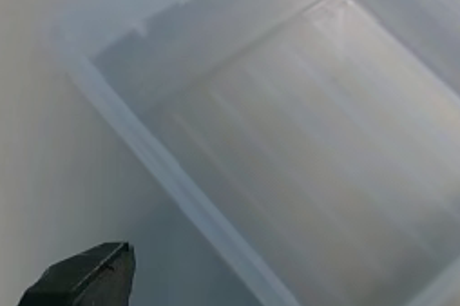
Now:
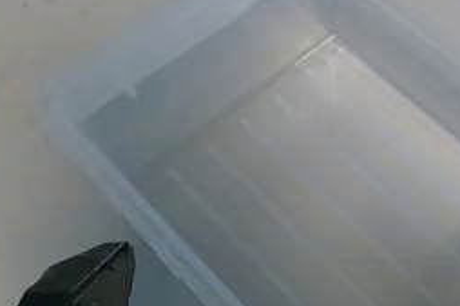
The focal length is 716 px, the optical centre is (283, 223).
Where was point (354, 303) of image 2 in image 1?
[351, 251]
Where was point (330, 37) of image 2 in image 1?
out of view
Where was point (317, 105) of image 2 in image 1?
[324, 56]
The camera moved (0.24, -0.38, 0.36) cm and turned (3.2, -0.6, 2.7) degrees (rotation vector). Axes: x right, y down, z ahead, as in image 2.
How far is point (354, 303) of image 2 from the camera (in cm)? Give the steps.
Same point in image 1: (351, 251)
Lens distortion: small
Corrected for the turn = (351, 251) rotated by (-3.2, 0.6, -2.7) degrees = (361, 288)
Shift in y = 288 − 303 = -15 px
Pixels from centre = 288 − 223 = 65 px
Depth = (focal length × move down − pixels from centre × move ahead) / shift = (716 × (-0.38) − 65 × 0.36) / (-15) = (-272.08 − 23.4) / (-15) = -295.48 / (-15) = 19.7 cm
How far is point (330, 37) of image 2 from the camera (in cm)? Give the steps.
Same point in image 1: out of view, so can't triangulate
Depth ≈ 23.6 cm
